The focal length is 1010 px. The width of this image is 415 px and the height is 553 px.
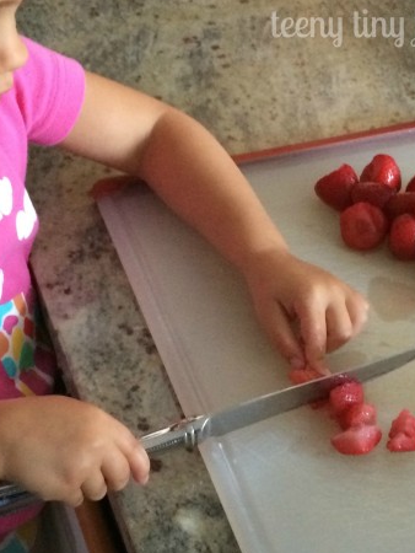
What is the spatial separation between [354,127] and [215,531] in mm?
439

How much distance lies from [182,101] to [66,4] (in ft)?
0.66

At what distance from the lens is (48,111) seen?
79 cm

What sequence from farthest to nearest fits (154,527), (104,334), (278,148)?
(278,148), (104,334), (154,527)

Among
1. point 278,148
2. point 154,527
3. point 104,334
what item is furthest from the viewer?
point 278,148

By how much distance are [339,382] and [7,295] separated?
26 centimetres

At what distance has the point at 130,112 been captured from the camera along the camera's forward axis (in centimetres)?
82

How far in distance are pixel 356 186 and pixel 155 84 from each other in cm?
24

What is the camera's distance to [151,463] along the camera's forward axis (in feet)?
2.05

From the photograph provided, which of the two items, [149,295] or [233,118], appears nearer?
[149,295]

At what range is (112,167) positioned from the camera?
850 mm

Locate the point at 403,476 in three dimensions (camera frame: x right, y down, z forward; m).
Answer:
(0.12, 0.12, 0.61)

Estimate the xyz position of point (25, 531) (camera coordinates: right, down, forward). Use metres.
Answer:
(-0.16, 0.22, 0.84)

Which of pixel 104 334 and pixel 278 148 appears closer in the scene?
pixel 104 334

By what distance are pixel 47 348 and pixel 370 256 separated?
0.88ft

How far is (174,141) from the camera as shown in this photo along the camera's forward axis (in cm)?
81

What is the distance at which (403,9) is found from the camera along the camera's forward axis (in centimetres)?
105

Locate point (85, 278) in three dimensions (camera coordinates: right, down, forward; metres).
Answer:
(-0.09, 0.00, 0.76)

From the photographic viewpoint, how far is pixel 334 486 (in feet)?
1.99

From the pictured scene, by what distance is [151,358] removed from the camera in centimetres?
70

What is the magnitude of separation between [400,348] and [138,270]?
0.67 ft

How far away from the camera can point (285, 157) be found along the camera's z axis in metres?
0.86

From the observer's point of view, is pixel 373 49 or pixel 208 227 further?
pixel 373 49
